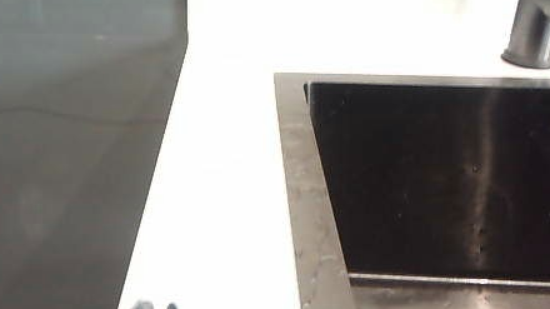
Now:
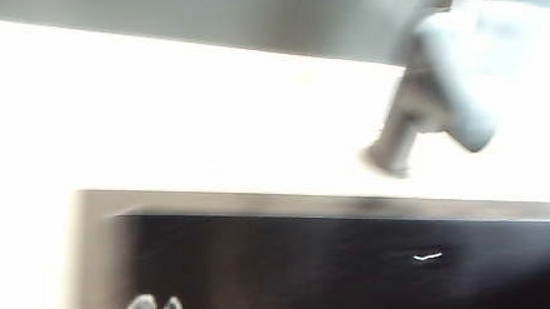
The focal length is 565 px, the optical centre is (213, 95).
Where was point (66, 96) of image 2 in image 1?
[270, 28]
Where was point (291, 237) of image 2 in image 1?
[440, 105]
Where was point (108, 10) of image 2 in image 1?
out of view
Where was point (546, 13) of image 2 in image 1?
out of view
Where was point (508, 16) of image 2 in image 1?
out of view
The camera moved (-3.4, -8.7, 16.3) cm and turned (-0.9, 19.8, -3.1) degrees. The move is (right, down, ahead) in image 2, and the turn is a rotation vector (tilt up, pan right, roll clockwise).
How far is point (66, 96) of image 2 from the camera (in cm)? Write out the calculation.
In image 1: (270, 28)
Lens distortion: small
With the camera's turn undone = (270, 28) rotated by (0.9, -19.8, 3.1) degrees = (76, 15)
Shift in y = 15 - 96 = -81 px
Pixels from centre = 15 - 95 = -80 px
Depth = (focal length * move down - pixels from centre * move ahead) / shift = (565 * (-8.7) - (-80) * 16.3) / (-81) = (-4915.5 - (-1304)) / (-81) = -3611.5 / (-81) = 44.6 cm
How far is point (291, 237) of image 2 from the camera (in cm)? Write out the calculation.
In image 1: (440, 105)
Lens distortion: small
With the camera's turn undone = (440, 105) rotated by (0.9, -19.8, 3.1) degrees = (233, 102)
Shift in y = 102 - 237 = -135 px
Pixels from centre = 102 - 95 = 7 px
Depth = (focal length * move down - pixels from centre * move ahead) / shift = (565 * (-8.7) - 7 * 16.3) / (-135) = (-4915.5 - 114.1) / (-135) = -5029.6 / (-135) = 37.3 cm
